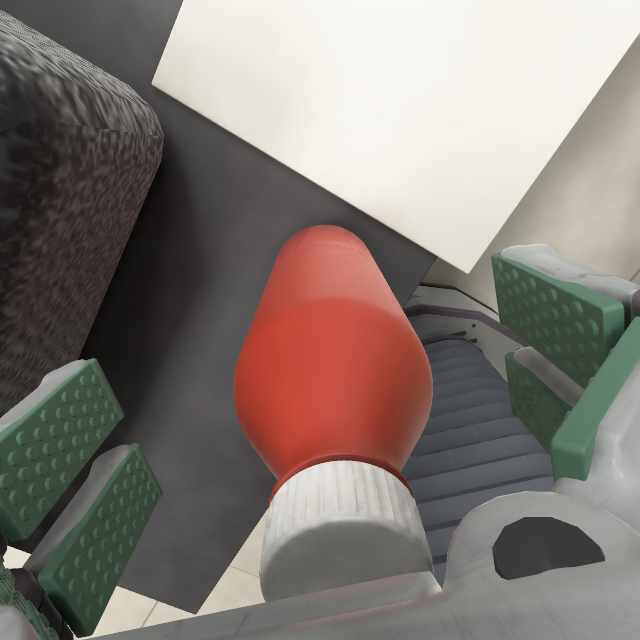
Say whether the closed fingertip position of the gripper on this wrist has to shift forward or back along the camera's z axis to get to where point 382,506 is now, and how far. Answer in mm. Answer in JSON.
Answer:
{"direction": "back", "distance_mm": 46}

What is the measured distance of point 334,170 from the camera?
0.921ft

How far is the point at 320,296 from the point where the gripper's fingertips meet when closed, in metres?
0.030

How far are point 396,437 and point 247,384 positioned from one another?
0.159 ft

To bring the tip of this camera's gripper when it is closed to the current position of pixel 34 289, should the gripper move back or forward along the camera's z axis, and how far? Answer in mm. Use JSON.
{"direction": "forward", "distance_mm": 56}

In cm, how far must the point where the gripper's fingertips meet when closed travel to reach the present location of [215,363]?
21.9

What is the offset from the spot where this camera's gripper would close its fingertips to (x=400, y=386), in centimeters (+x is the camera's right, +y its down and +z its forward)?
(2.6, 0.0, -0.4)

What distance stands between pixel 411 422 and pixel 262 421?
0.140 ft

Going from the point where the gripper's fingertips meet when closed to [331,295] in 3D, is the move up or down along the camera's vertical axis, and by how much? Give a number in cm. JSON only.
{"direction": "up", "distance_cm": 2.7}

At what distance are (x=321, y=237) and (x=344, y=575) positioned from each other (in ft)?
0.616

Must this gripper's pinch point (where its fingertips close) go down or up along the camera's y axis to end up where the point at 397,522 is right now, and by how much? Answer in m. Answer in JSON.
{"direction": "down", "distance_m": 0.018}

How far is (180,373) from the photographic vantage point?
33.5cm

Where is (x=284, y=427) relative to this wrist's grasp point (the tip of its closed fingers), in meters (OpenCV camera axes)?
(-0.006, 0.009, -0.014)

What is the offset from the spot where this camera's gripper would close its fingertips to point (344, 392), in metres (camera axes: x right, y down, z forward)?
(0.009, 0.000, -0.014)

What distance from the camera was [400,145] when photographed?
0.276 m

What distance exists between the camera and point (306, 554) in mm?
80

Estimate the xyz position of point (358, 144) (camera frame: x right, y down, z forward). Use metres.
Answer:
(0.024, -0.112, 0.275)

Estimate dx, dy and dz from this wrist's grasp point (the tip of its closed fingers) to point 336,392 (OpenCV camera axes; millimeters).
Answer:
(7, 0, -14)

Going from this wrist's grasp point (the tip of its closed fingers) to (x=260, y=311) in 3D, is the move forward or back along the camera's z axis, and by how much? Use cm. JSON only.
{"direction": "forward", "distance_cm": 3.7}

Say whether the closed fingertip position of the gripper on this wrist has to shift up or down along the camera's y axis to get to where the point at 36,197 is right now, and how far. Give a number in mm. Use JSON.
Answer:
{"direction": "up", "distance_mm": 63}
